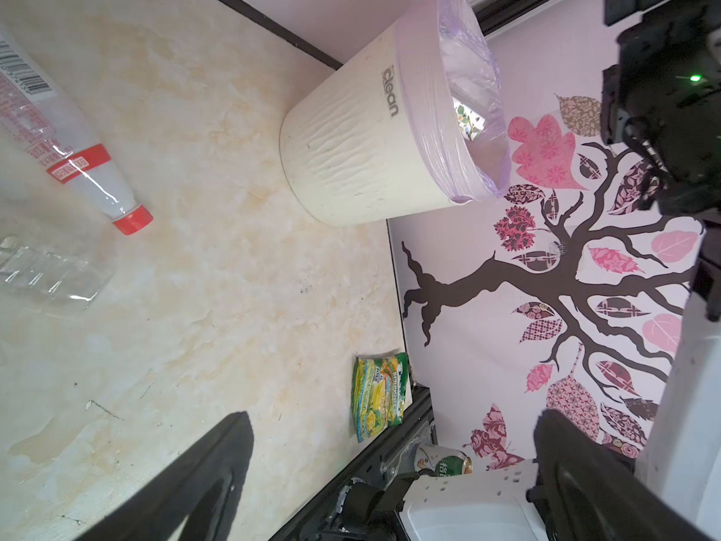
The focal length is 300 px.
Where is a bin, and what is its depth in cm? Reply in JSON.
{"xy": [379, 154], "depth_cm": 38.3}
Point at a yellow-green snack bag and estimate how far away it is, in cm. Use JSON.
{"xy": [379, 374], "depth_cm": 57.9}
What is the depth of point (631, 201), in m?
0.516
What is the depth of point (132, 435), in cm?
30.2
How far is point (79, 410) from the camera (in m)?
0.275
